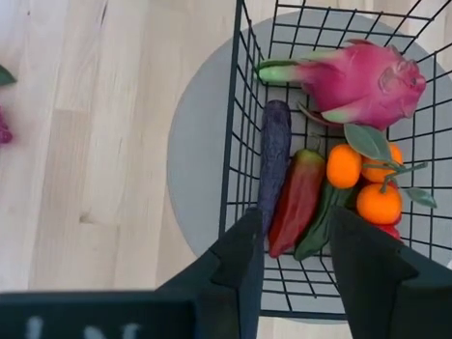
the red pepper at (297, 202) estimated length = 117 mm
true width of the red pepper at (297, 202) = 40 mm
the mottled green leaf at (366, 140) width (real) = 49 mm
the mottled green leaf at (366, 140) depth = 296 mm
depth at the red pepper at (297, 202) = 340 mm
